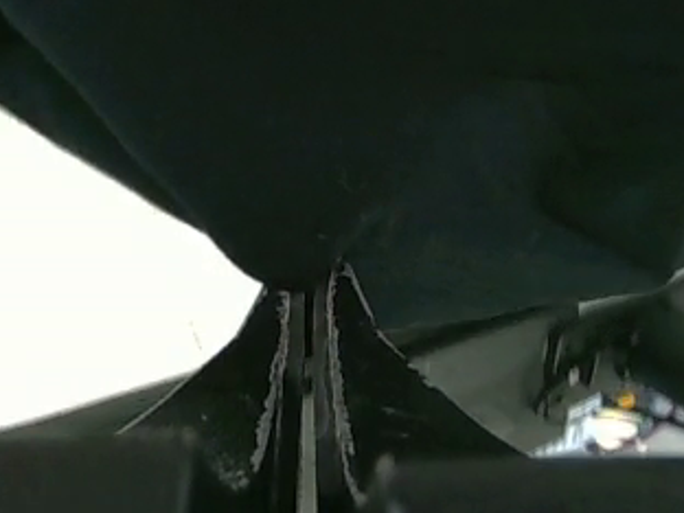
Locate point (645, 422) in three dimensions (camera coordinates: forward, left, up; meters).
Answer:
(0.673, -0.231, -0.125)

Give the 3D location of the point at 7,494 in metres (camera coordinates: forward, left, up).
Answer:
(0.033, 0.013, -0.009)

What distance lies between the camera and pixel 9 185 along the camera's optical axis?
323mm

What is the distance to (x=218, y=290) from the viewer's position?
0.403 metres

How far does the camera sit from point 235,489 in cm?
4.3

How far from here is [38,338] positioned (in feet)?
1.173

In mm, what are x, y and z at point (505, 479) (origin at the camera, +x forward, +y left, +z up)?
(34, -6, -8)

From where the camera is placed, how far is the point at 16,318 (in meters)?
0.348

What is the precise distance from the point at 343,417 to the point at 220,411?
0.012 m

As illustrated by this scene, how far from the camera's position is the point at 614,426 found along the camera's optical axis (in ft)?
2.190

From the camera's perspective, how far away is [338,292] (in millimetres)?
128

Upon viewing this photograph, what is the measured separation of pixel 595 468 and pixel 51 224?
1.088 feet

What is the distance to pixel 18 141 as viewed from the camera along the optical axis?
0.319 metres

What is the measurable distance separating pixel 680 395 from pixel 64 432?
402 mm

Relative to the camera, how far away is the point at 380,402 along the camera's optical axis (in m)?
0.088
